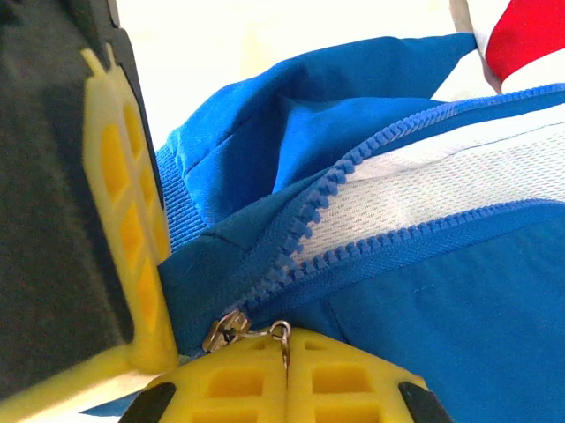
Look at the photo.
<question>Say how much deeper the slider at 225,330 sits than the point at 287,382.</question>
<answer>My estimate is 23 mm.</answer>
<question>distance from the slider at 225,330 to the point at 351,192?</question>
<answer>54 mm</answer>
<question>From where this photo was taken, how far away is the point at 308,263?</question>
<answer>98 mm, roughly.</answer>
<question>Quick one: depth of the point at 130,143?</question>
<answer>Somewhere near 70 mm.</answer>
